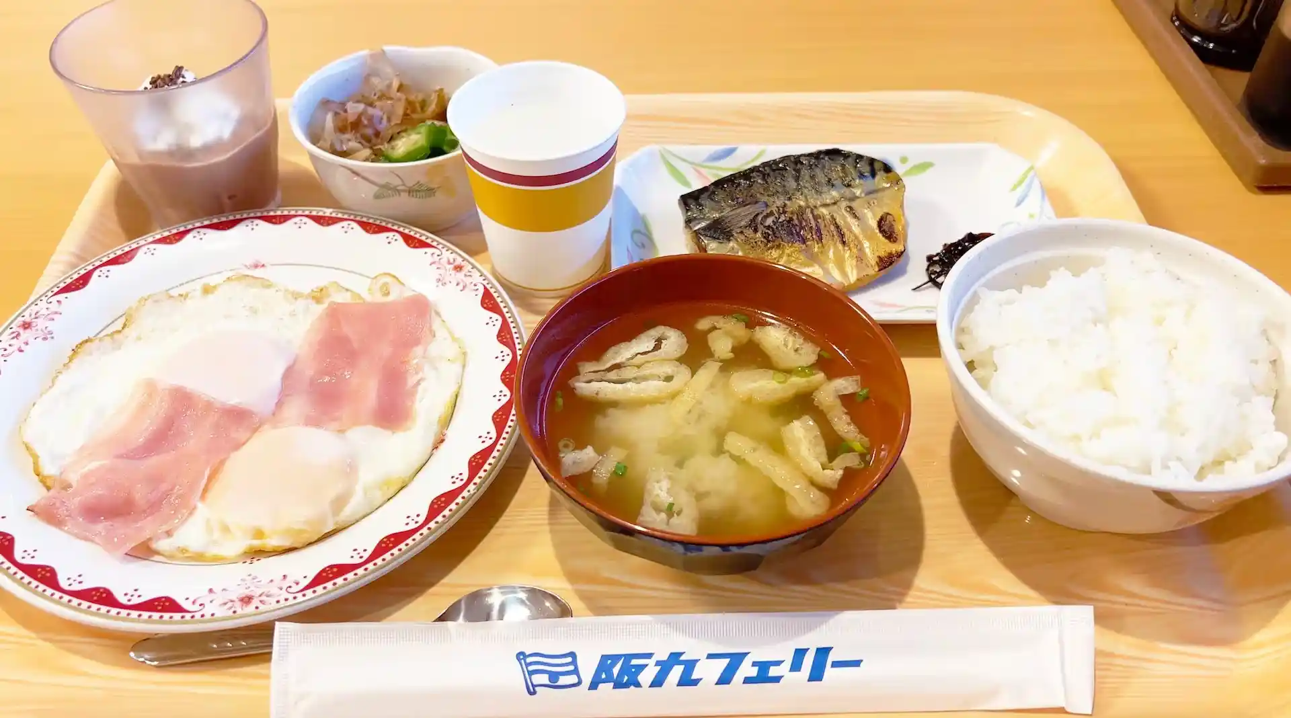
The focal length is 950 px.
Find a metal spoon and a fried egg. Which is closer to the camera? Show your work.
Metal spoon: at (262, 632), depth ≈ 28.1 cm
Fried egg: at (249, 376), depth ≈ 33.9 cm
Comparison: 28.1 < 33.9
Closer: metal spoon
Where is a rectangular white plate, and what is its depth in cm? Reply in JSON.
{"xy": [931, 206], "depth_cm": 43.0}
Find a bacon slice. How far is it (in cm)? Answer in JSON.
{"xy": [144, 468], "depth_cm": 30.9}
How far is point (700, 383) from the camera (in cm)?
32.4
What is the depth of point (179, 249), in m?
0.384
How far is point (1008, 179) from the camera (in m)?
0.429
